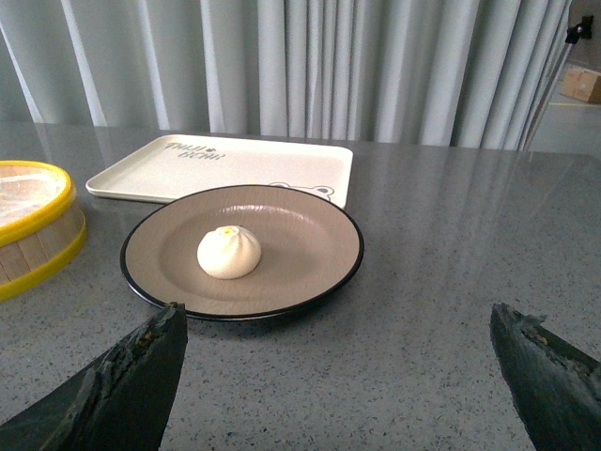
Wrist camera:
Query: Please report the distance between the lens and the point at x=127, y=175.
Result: approx. 595 mm
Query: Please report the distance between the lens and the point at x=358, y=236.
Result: approx. 357 mm
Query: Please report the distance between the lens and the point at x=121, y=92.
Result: approx. 807 mm
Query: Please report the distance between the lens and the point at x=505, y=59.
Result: approx. 675 mm
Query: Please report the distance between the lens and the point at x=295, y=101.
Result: approx. 740 mm
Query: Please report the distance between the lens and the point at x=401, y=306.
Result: approx. 342 mm
